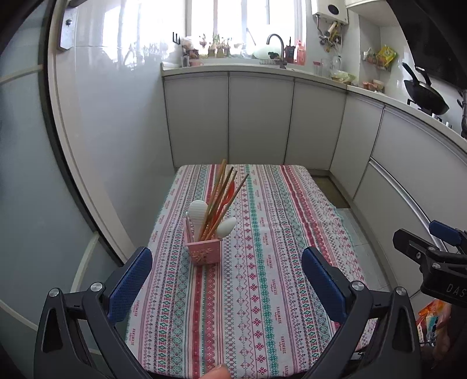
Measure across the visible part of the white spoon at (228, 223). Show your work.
Actual span ≈ 5.5 cm
Edge pixels: (216, 236), (235, 217)
Span in pixels = √((235 − 216)² + (236 − 217)²) = 27 px
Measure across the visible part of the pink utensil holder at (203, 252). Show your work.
Actual span ≈ 7.7 cm
Edge pixels: (184, 244), (221, 244)
Span in pixels = 221 − 184 = 37 px
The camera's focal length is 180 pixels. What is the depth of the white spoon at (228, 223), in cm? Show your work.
Depth = focal length × actual span ÷ span in pixels = 180 × 5.5 ÷ 27 = 36.7 cm
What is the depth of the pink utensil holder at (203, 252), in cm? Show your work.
Depth = focal length × actual span ÷ span in pixels = 180 × 7.7 ÷ 37 = 37.5 cm
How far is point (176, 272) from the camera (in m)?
0.394
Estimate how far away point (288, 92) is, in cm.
92.8
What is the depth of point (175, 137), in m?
1.129
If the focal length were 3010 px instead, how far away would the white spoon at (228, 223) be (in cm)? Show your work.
Depth = focal length × actual span ÷ span in pixels = 3010 × 5.5 ÷ 27 = 613.1 cm
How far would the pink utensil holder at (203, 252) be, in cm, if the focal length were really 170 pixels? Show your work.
Depth = focal length × actual span ÷ span in pixels = 170 × 7.7 ÷ 37 = 35.4 cm
